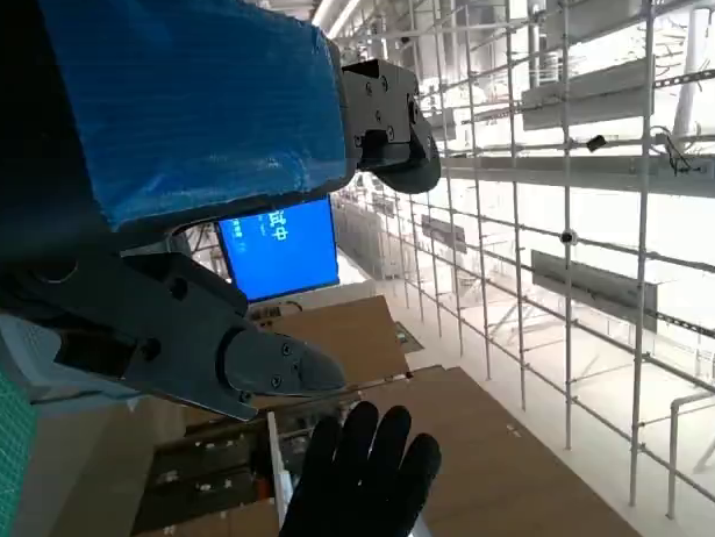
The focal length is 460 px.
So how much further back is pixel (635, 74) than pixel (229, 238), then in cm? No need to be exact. 93 centimetres
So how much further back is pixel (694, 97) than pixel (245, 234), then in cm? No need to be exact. 71 centimetres
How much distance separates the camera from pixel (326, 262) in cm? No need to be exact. 144 centimetres
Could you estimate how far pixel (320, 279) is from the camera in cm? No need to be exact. 147 centimetres
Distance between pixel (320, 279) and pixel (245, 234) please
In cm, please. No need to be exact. 29 centimetres
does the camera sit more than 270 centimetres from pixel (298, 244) nope
